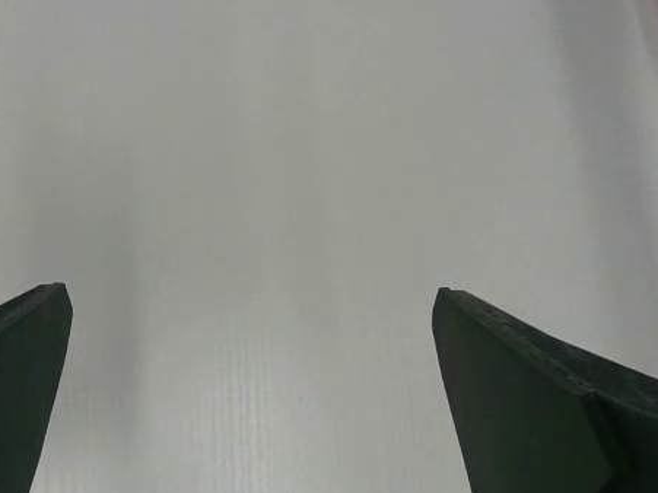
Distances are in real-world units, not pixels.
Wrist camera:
How far is pixel x=204, y=21 away from pixel x=38, y=241?
Answer: approx. 16.2 centimeters
Which sits closer to the camera, pixel x=590, y=231 or pixel x=349, y=388, in this frame?
Answer: pixel x=349, y=388
From the camera's point of view, is pixel x=38, y=241 or pixel x=454, y=54 farther away?
Answer: pixel x=454, y=54
Does the gap between the lens and pixel x=435, y=416 exceed 27 centimeters? (yes/no)
Answer: yes
Find the distance between pixel x=204, y=21 and the camera.
Answer: approx. 36.0 centimeters
i need the depth for pixel x=127, y=83
Answer: approx. 32.7 centimeters
